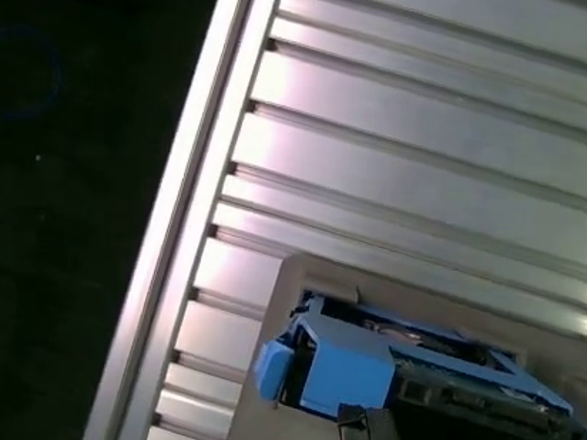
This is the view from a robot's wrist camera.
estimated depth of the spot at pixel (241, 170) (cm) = 35
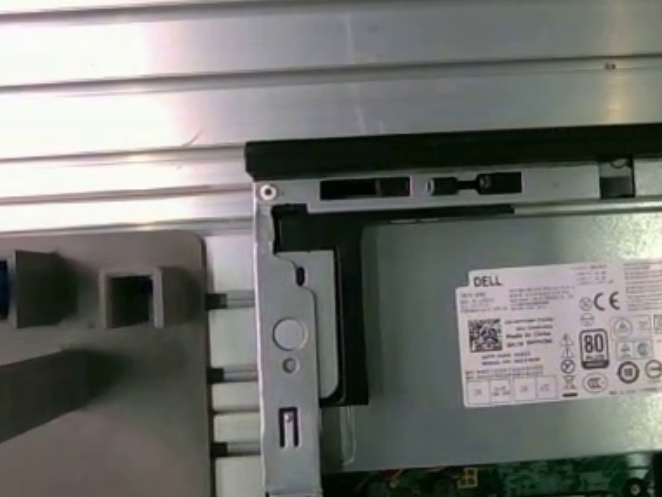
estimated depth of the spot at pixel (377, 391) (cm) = 21
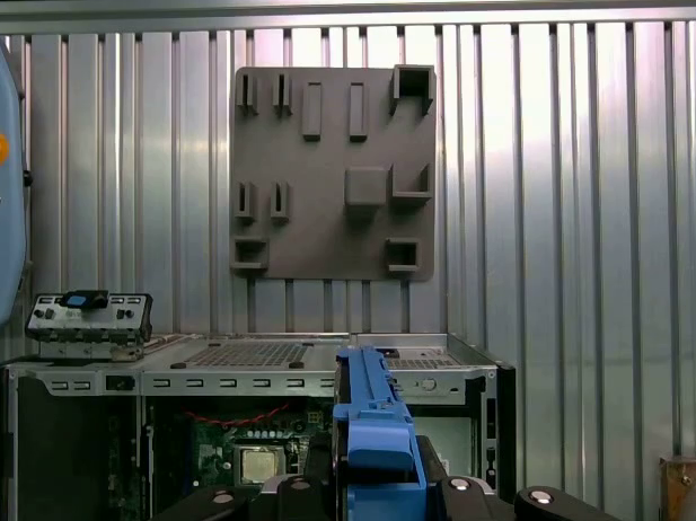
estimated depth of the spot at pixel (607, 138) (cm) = 47
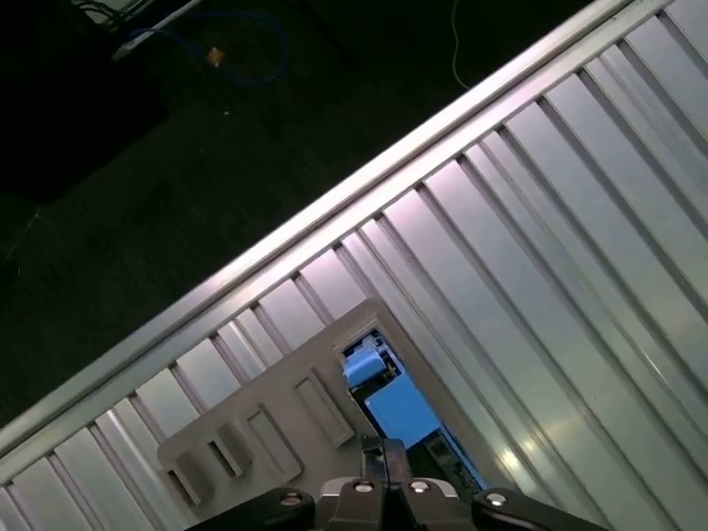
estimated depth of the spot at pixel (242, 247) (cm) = 113
